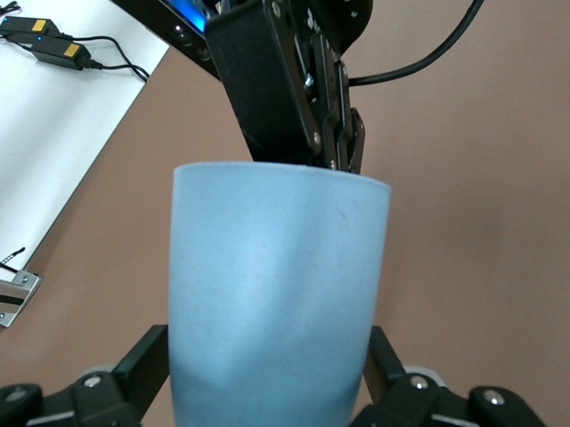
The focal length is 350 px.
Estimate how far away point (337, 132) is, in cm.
16.2
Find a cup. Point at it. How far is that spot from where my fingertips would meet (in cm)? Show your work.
Where the fingertips would meet: at (266, 347), depth: about 16.4 cm
Cup: at (278, 244), depth: about 10.1 cm
Forward = object depth - fingertip depth = 10.1 - 16.4 = -6.3 cm
Right of the fingertips: about 0.8 cm
Down from the fingertips: about -5.4 cm
Total distance = sqrt(forward^2 + right^2 + down^2) = sqrt((-6.3)^2 + 0.8^2 + (-5.4)^2) = 8.3 cm
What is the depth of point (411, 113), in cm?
59.8
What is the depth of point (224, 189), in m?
0.102
